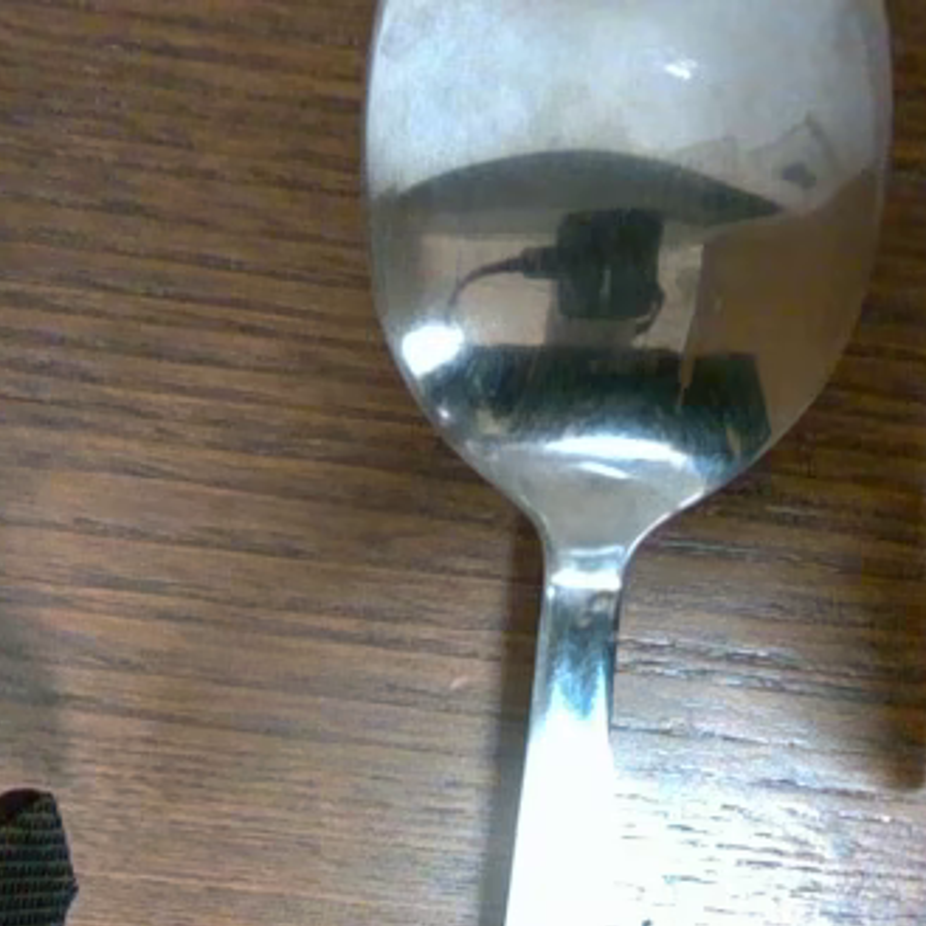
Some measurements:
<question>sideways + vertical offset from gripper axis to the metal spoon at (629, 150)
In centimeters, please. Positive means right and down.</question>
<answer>(1.1, -6.6)</answer>
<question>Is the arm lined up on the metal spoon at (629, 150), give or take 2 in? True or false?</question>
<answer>false</answer>
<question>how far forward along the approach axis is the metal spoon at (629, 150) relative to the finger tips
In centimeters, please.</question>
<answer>0.6</answer>
